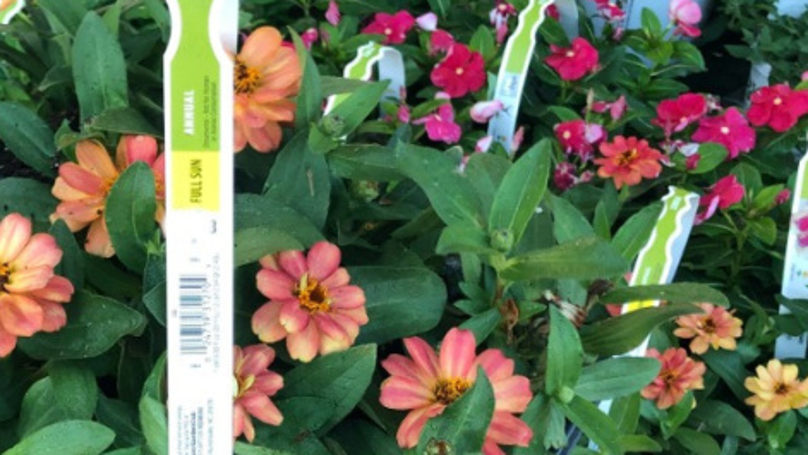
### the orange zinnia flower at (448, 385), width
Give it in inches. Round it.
2 in.

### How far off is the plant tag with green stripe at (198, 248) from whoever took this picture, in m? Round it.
0.45 m.

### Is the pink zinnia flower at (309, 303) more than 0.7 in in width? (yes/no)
Yes.

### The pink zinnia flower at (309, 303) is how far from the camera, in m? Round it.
0.50 m.

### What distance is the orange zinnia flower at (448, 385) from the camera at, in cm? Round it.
50 cm.

